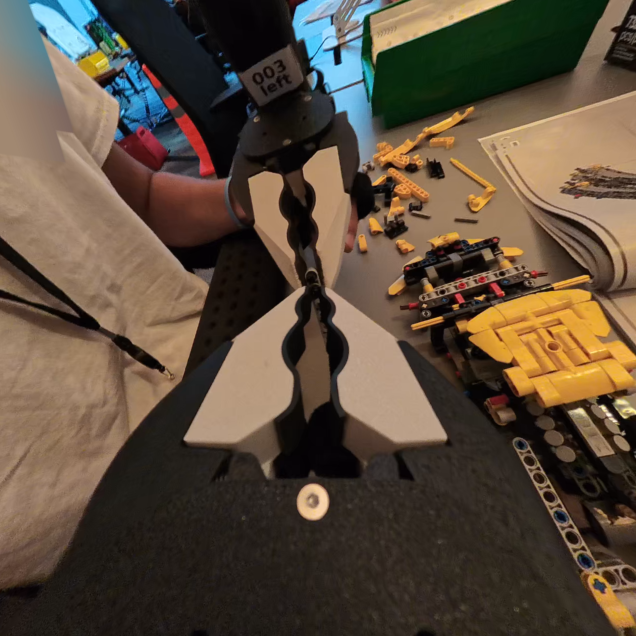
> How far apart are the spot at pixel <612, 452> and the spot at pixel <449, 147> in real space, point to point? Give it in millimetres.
383 mm
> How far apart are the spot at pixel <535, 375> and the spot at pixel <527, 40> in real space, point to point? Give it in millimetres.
468 mm
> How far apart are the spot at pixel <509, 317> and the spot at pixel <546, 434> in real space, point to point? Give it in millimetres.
67 mm
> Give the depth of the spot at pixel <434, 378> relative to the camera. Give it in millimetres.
81 mm
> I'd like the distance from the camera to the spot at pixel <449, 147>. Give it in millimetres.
366 mm
